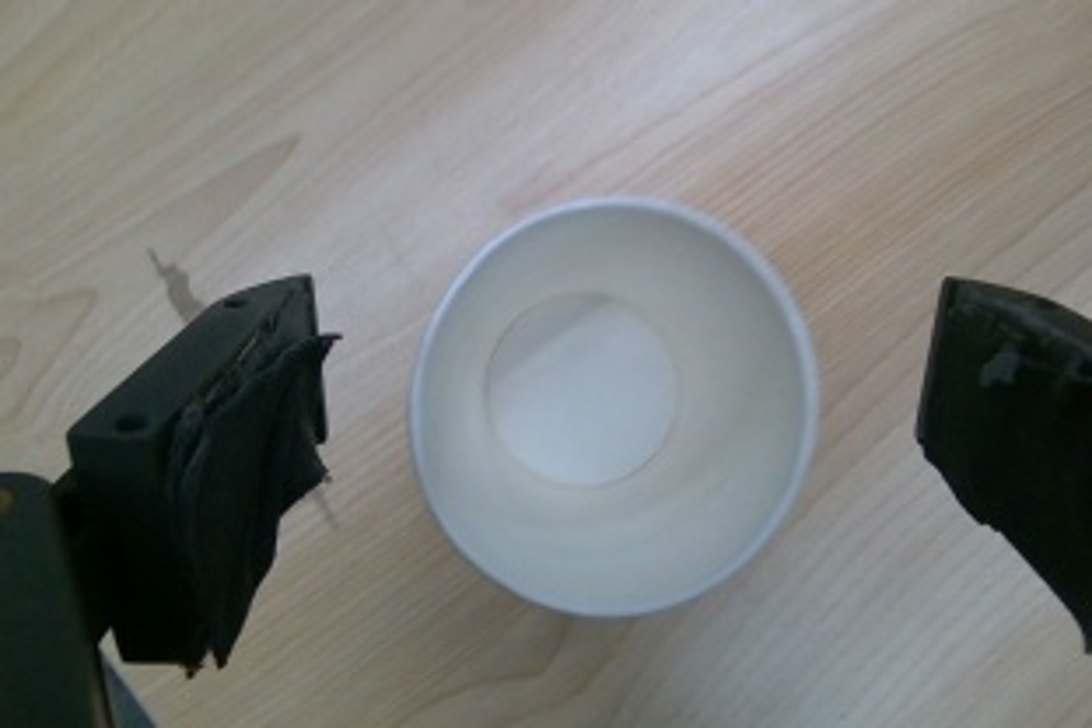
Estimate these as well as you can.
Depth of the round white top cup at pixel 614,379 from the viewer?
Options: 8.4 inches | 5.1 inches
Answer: 8.4 inches
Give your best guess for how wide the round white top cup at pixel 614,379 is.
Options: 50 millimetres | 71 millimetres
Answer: 71 millimetres
